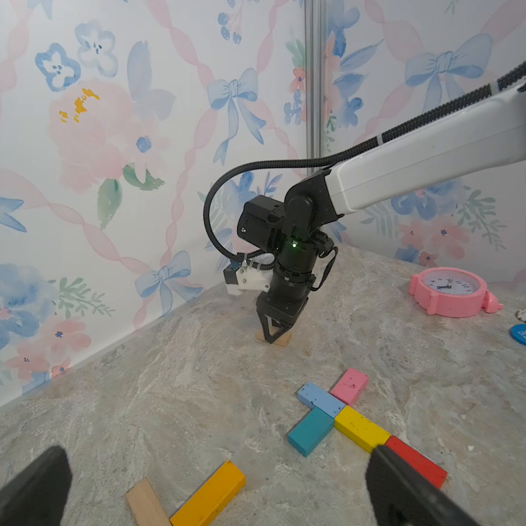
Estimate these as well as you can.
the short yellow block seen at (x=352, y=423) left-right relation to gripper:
Right.
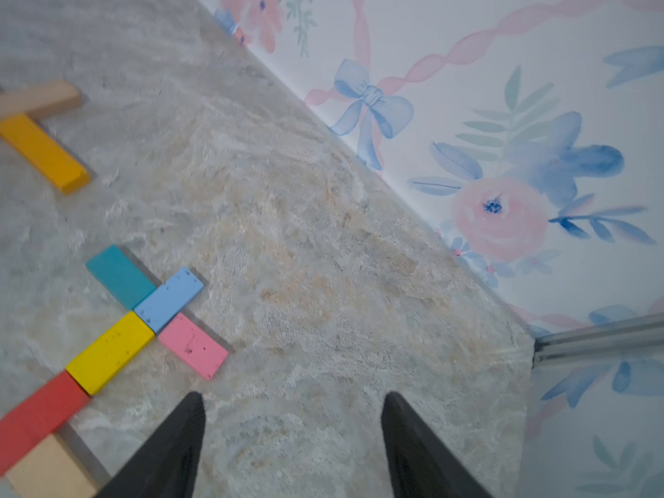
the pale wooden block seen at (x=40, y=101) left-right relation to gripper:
Left.
